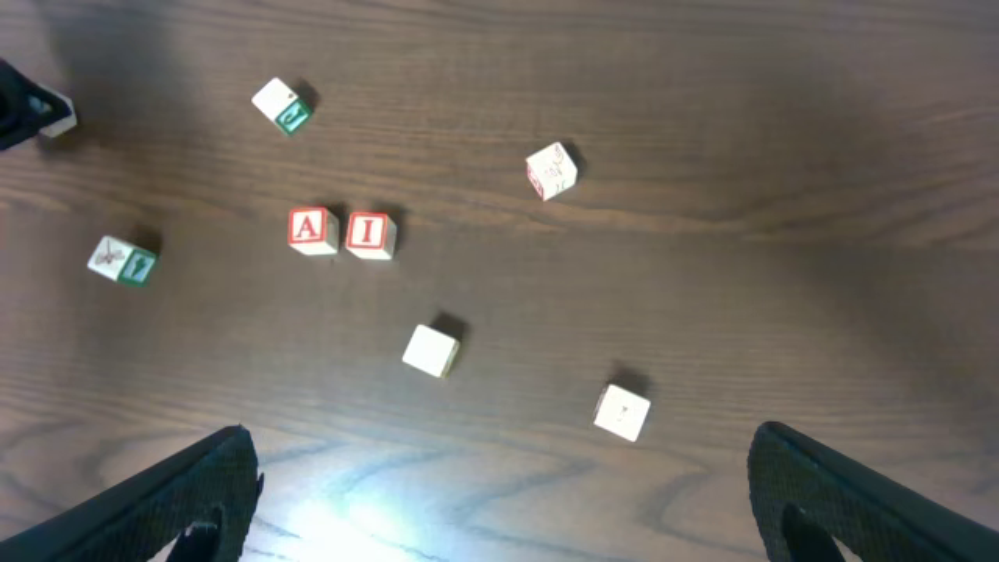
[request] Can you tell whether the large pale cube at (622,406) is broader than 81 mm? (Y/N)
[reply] N
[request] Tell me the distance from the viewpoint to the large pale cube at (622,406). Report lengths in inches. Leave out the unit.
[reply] 14.0
